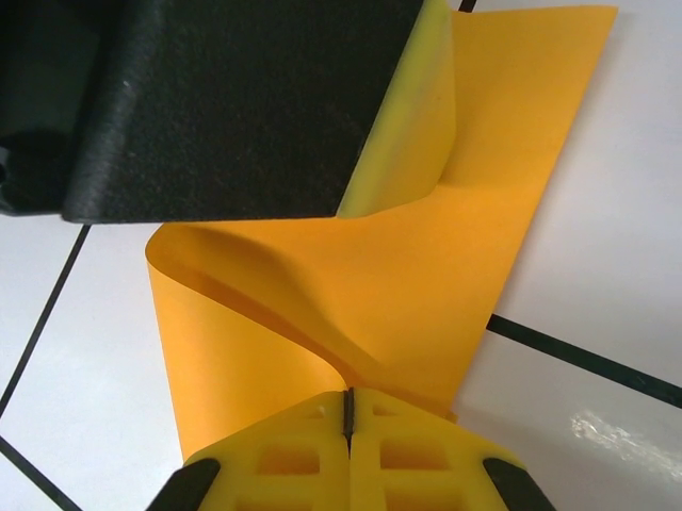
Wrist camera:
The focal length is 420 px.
<question>Could you check which is nearer to the camera, the spot at pixel (358, 158) or the spot at pixel (501, 207)?</question>
<answer>The spot at pixel (358, 158)</answer>
<question>How far is the spot at pixel (286, 392) away from the spot at pixel (476, 94)? (in metres)</question>
<answer>0.091 metres</answer>
<question>What is the depth value of the spot at pixel (83, 467)? (in metres)</question>
<answer>0.128 metres</answer>
<question>Estimate depth: the spot at pixel (179, 56). (in metres)</question>
<answer>0.049 metres</answer>
<question>Distance of the spot at pixel (501, 207) relative to the spot at pixel (83, 467)? (in metres)</question>
<answer>0.144 metres</answer>
<question>Depth of the spot at pixel (476, 94) from the viewer? (in metres)</question>
<answer>0.109 metres</answer>
